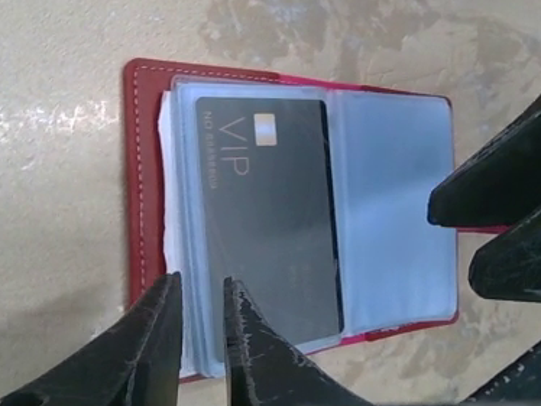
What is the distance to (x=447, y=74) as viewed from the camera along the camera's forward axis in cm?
27.4

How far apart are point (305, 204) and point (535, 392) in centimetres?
19.7

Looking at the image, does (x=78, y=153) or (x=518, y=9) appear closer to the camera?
(x=78, y=153)

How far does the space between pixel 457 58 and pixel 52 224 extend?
210 mm

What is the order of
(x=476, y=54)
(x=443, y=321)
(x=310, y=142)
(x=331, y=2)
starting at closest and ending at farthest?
(x=310, y=142) → (x=331, y=2) → (x=443, y=321) → (x=476, y=54)

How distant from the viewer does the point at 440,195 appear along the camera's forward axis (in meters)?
0.19

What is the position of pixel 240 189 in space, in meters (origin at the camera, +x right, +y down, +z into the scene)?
(-0.010, -0.004, 0.185)

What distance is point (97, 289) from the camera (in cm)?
16.7

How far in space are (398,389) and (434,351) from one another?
0.03m

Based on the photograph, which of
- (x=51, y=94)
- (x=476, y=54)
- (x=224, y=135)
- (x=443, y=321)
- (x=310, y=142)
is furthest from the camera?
(x=476, y=54)

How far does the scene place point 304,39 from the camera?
0.22 m

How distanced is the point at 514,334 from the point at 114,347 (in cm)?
26.4

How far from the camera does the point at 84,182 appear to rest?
0.540ft

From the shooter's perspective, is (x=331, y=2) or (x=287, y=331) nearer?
(x=287, y=331)

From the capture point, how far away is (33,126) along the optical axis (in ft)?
0.51

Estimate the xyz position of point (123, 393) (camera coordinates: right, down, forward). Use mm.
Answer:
(-20, 26, 75)

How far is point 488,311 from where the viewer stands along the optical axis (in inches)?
11.43

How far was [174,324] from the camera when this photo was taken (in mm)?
122

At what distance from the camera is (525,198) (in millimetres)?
187

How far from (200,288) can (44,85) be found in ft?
0.25

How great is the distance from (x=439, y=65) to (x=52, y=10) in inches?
7.08

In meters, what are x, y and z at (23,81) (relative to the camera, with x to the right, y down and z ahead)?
(-0.070, -0.034, 0.154)
